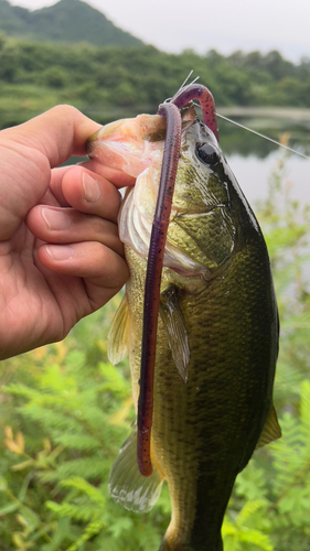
farther target (the purple worm lure, point (209, 365)) = Point (209, 365)
line length the purple worm lure located at (157, 256) to point (216, 391) = 102 millimeters
point (216, 391) distance from lens = 274 millimeters
depth at point (203, 420) = 279 millimeters
